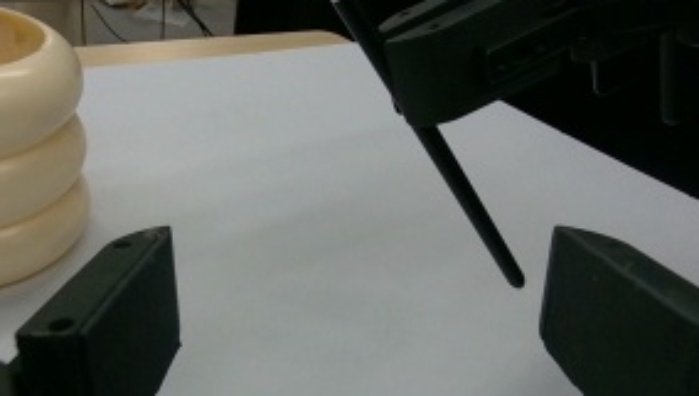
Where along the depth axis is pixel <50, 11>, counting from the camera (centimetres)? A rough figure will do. 156 centimetres.
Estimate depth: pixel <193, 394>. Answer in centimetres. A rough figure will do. 21 centimetres.
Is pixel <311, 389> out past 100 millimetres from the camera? Yes.
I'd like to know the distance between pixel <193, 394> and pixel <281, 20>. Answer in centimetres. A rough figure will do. 142 centimetres.
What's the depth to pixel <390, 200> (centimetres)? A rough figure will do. 37 centimetres.
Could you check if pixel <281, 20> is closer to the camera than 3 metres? Yes.
